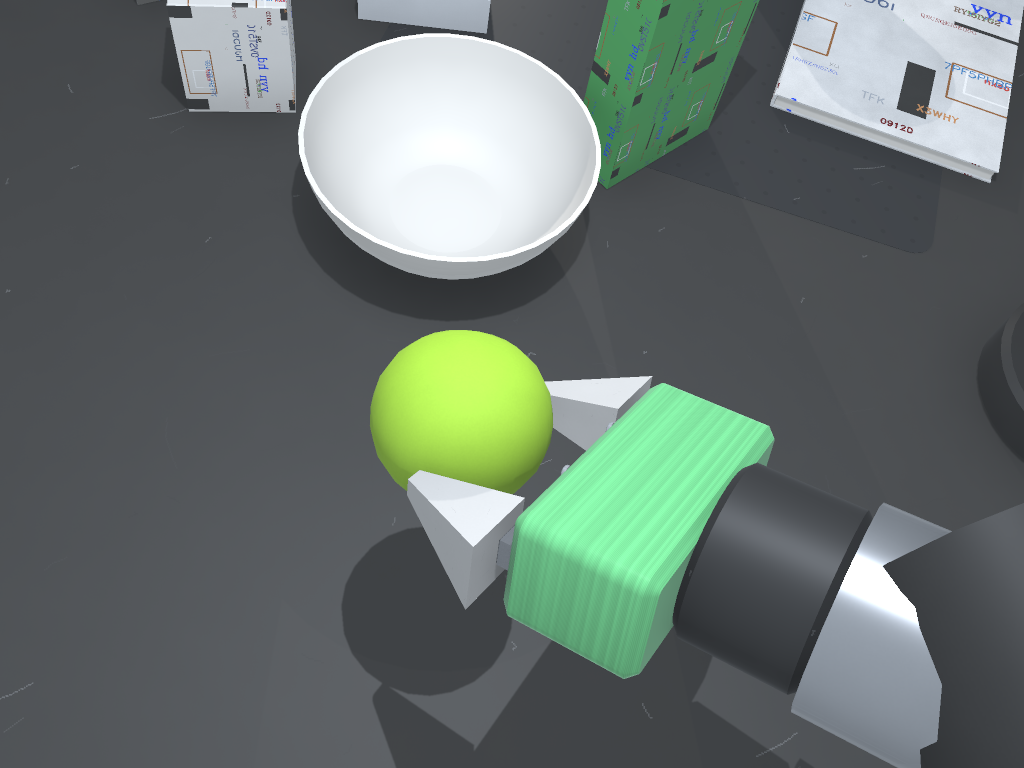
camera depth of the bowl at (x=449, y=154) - 668 millimeters
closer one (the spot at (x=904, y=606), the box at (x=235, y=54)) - The spot at (x=904, y=606)
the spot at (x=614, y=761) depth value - 496 millimeters
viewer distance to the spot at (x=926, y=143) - 718 millimeters
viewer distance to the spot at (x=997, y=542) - 287 millimeters
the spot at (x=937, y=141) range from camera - 720 millimeters
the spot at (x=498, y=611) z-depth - 526 millimeters
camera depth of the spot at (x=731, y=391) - 610 millimeters
